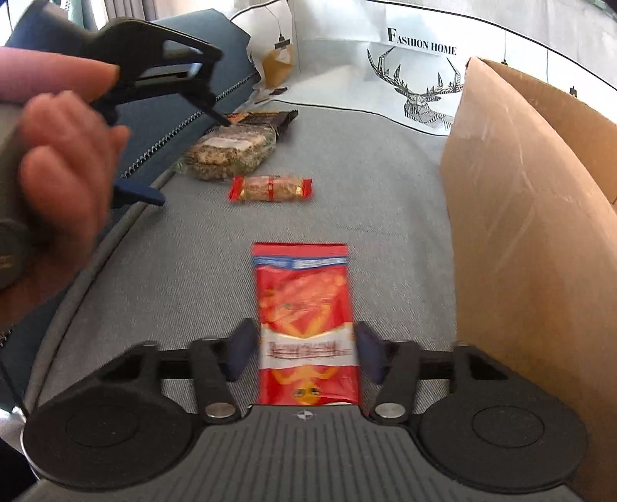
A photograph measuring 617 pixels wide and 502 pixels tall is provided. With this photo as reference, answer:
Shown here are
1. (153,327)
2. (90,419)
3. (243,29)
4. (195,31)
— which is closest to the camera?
(90,419)

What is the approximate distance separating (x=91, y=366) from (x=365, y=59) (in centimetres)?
54.5

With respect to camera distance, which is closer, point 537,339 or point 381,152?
point 537,339

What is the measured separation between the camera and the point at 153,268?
0.201 meters

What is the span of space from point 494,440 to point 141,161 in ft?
1.013

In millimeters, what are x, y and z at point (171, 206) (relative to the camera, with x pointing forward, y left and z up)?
(245, 124, 48)

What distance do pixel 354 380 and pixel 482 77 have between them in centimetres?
22.2

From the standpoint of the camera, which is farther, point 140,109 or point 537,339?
point 140,109

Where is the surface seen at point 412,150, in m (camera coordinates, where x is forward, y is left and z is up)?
(0.291, -0.119, 0.121)

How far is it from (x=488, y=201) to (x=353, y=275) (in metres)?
0.102

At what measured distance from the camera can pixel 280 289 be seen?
0.141 metres

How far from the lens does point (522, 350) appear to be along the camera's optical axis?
3.44 inches

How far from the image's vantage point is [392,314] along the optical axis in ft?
0.576

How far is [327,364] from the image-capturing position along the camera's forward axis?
11.9 cm

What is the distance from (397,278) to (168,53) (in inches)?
8.14

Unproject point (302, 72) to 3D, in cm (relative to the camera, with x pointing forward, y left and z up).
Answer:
(43.2, 0.6, 32.7)

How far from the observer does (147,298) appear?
0.605 ft

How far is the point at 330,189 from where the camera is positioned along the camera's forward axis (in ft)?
0.814

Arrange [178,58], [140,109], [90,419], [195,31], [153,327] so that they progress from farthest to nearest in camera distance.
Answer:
[195,31], [140,109], [153,327], [178,58], [90,419]

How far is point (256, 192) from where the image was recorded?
0.770 ft

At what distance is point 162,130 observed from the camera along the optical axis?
253 mm

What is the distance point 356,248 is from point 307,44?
16.32 inches

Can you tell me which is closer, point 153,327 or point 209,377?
point 209,377
